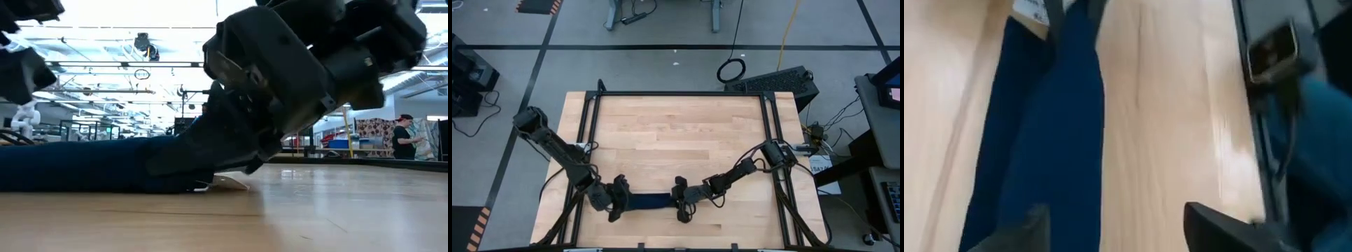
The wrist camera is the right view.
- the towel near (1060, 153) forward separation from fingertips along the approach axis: 3.4 inches
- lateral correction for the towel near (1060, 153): left
